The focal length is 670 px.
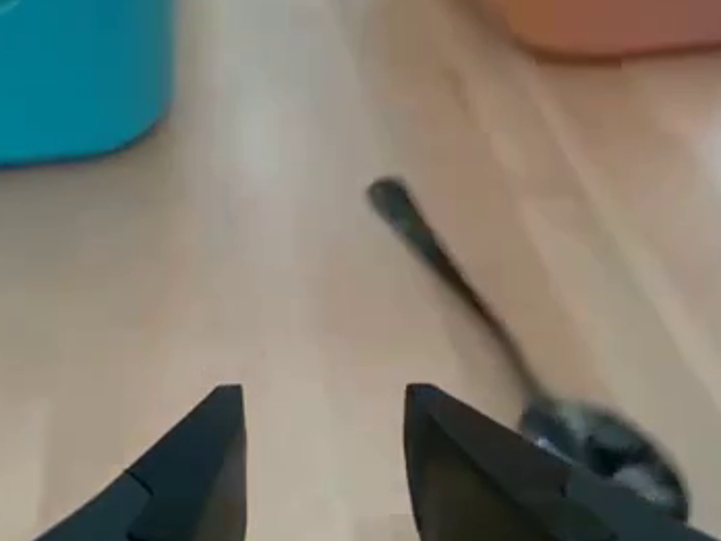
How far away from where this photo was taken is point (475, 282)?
0.883 feet

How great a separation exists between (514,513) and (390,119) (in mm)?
286

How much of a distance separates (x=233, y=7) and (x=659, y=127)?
0.245 m

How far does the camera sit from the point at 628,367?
0.814ft

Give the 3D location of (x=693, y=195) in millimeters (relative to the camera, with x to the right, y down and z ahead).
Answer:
(142, -32, 317)

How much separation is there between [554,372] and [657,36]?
0.728 feet

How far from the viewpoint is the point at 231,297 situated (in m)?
0.252

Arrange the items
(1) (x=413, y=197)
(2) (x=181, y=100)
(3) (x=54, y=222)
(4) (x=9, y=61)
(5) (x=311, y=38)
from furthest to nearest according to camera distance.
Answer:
(5) (x=311, y=38), (2) (x=181, y=100), (1) (x=413, y=197), (3) (x=54, y=222), (4) (x=9, y=61)

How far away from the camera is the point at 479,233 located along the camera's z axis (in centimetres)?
28.9

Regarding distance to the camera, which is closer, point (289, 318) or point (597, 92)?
point (289, 318)

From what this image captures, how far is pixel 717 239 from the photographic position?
0.299 meters

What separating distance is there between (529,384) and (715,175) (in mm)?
157

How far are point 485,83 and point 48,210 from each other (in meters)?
0.229

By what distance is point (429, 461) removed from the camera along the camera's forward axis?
0.094 metres

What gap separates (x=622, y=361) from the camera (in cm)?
25.0

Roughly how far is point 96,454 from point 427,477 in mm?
145

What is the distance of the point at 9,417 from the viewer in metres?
0.205

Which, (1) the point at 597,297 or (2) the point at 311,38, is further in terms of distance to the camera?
(2) the point at 311,38

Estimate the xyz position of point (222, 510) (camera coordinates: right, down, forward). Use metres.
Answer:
(-0.015, 0.027, 0.072)

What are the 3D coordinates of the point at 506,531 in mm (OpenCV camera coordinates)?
(15, 28, 73)

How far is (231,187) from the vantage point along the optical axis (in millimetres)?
295

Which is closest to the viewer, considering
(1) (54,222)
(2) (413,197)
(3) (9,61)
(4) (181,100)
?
(3) (9,61)

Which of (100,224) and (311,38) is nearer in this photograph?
(100,224)
